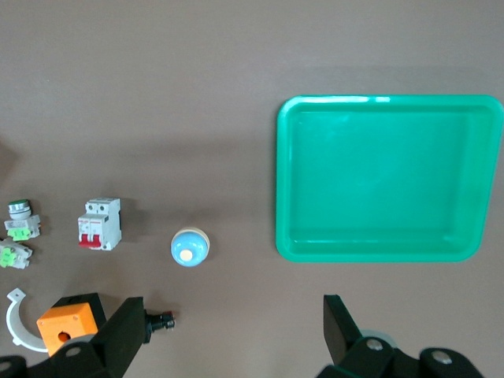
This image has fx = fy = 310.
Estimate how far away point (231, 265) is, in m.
0.54
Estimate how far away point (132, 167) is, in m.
0.50
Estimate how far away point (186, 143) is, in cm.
48.6
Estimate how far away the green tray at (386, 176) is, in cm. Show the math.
Actual span ≈ 26.2 cm
Opposite edges: (389, 96), (389, 261)
Apparent span = 261 − 96 = 165 px
Distance = focal length × actual span ÷ apparent span = 310 × 26.2 ÷ 165 = 49.2 cm
